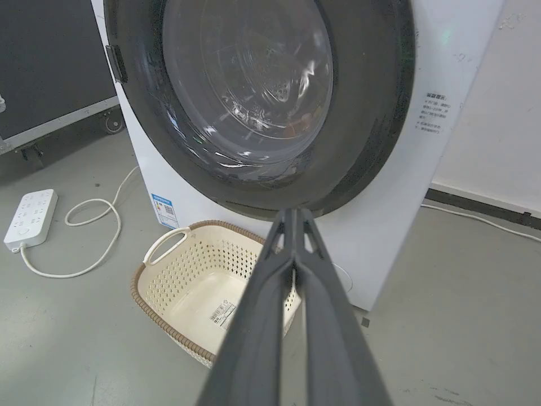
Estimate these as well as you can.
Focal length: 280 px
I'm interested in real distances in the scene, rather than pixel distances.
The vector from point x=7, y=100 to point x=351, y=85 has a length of 110.5 centimetres.
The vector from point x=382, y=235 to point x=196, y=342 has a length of 42.5 centimetres.
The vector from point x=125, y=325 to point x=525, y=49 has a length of 113.1 centimetres.
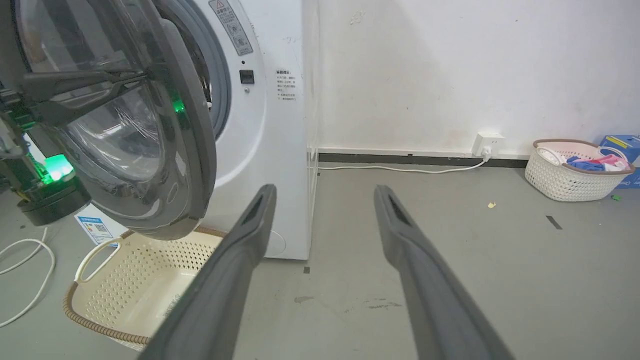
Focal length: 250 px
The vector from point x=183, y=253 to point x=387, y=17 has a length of 91.8 centimetres.
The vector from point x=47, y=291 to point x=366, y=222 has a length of 88.7 centimetres.
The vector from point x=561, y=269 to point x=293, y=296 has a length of 73.0 centimetres.
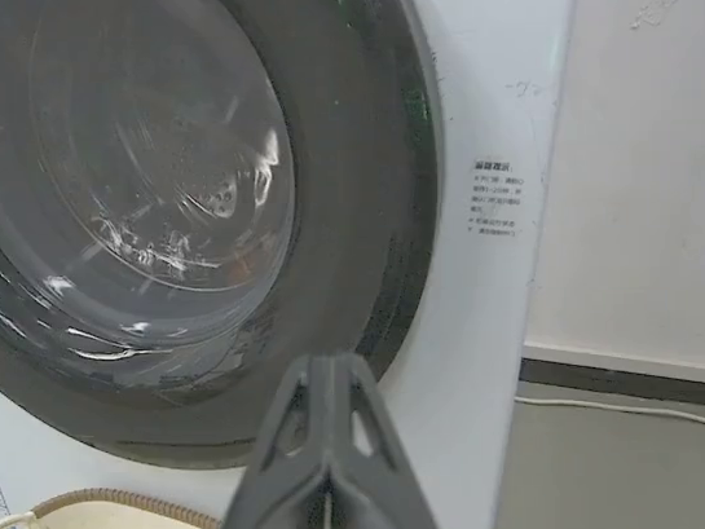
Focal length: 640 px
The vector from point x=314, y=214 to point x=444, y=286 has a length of 10.0 centimetres.
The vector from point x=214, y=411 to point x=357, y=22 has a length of 29.0 centimetres.
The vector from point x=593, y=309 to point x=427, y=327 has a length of 61.1 centimetres.
